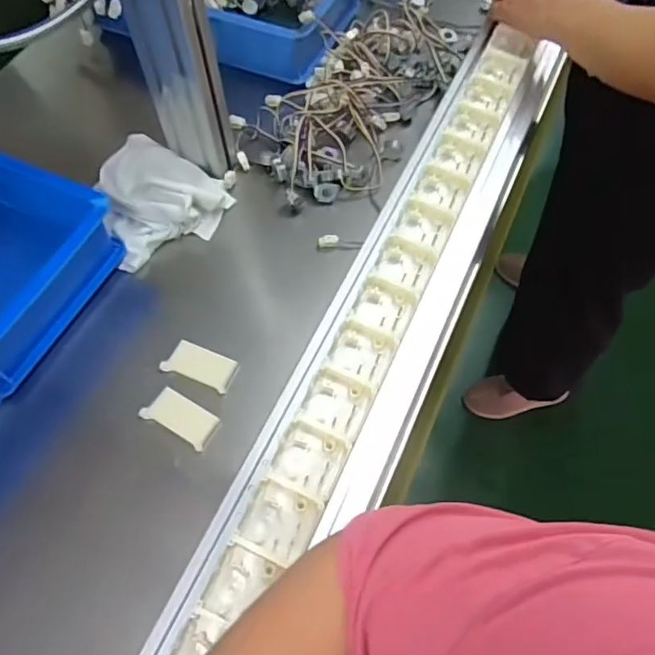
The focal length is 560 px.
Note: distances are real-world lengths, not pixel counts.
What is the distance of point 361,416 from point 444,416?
109.1 cm

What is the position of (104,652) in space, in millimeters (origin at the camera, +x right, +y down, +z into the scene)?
(-207, 301, 525)

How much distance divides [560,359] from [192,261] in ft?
2.538

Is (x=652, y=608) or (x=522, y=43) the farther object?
(x=522, y=43)

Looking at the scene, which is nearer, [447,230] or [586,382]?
[447,230]

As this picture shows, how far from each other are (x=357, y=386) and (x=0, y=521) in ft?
1.321

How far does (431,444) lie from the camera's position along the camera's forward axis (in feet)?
4.933

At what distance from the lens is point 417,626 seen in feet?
0.756

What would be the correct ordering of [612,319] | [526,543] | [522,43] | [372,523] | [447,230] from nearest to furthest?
[526,543], [372,523], [447,230], [522,43], [612,319]

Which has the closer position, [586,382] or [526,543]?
[526,543]

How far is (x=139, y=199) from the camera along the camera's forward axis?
71.0 cm

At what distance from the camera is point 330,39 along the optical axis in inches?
32.84

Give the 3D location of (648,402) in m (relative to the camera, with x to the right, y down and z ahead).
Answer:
(0.800, 0.187, 1.398)

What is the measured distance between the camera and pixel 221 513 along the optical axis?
1.379 ft

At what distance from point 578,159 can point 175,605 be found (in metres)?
0.879

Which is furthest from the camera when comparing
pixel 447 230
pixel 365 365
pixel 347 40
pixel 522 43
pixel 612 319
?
pixel 612 319

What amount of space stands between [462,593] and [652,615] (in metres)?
0.071

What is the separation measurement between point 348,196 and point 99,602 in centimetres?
55.4

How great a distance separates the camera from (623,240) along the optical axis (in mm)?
921

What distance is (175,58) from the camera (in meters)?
0.615

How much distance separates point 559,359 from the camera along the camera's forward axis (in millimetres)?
1129

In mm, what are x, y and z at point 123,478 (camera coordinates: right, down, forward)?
(-207, 153, 572)

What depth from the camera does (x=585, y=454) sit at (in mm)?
1380
